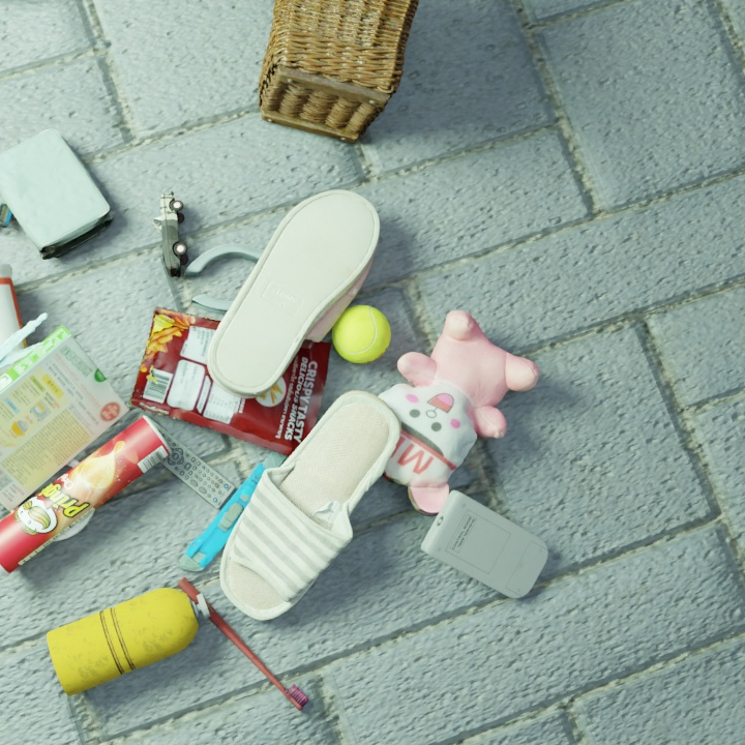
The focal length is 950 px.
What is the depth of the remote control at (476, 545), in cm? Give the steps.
Opposite edges: (435, 518), (540, 574)
Actual size across the view: about 13.0 cm
Apparent size = sqrt((540 - 435)^2 + (574 - 518)^2) = 119 px
Depth = focal length * actual size / apparent size = 950 * 13.0 / 119 = 103.8 cm
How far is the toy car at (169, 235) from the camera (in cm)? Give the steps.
Opposite edges: (167, 192), (174, 277)
Actual size across the view: about 9.6 cm
Apparent size = sqrt((174 - 167)^2 + (277 - 192)^2) = 85 px
Depth = focal length * actual size / apparent size = 950 * 9.6 / 85 = 107.3 cm
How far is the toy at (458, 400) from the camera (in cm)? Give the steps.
Opposite edges: (532, 361), (411, 502)
Actual size across the view: about 20.5 cm
Apparent size = sqrt((532 - 411)^2 + (502 - 361)^2) = 186 px
Depth = focal length * actual size / apparent size = 950 * 20.5 / 186 = 104.7 cm
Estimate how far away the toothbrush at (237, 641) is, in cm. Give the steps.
Opposite edges: (179, 580), (305, 706)
Actual size across the view: about 19.2 cm
Apparent size = sqrt((305 - 179)^2 + (706 - 580)^2) = 178 px
Depth = focal length * actual size / apparent size = 950 * 19.2 / 178 = 102.5 cm
